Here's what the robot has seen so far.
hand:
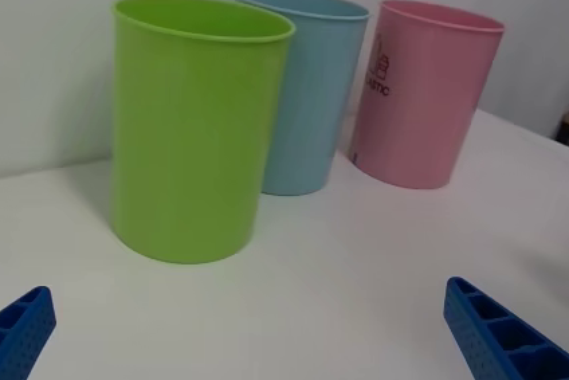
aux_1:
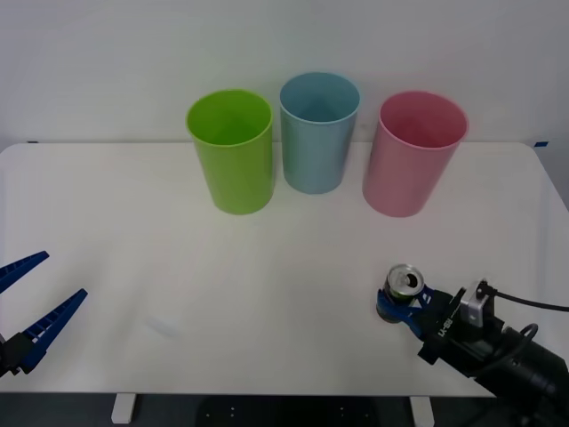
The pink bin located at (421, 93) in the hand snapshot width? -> approximately 13.7 cm
